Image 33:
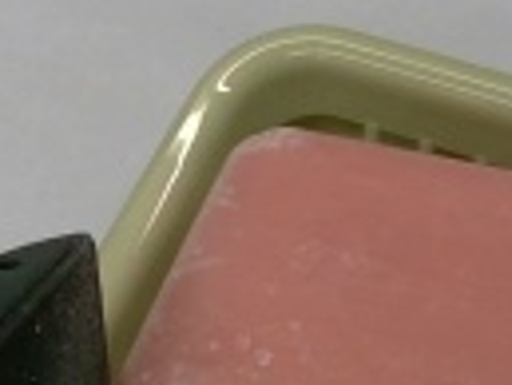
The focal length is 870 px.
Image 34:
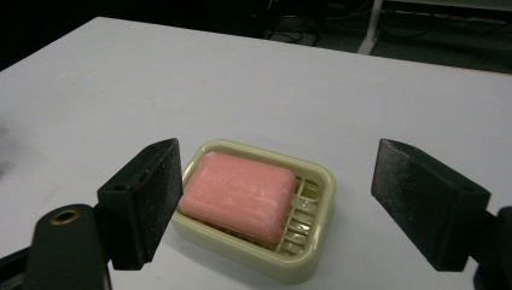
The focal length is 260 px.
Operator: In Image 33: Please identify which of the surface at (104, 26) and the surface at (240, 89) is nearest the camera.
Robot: surface at (240, 89)
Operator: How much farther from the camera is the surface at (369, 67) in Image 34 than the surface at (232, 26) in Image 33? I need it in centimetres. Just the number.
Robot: 14.2
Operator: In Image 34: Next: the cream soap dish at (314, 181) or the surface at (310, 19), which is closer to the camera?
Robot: cream soap dish at (314, 181)
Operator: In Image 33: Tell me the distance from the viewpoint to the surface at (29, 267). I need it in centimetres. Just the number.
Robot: 8.9
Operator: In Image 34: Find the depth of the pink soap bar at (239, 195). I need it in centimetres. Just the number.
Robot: 18.8
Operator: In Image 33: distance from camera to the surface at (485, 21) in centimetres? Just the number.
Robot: 17.8
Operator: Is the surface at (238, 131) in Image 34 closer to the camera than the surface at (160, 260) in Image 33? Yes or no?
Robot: no
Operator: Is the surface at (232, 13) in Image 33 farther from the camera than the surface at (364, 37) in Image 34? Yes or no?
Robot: no
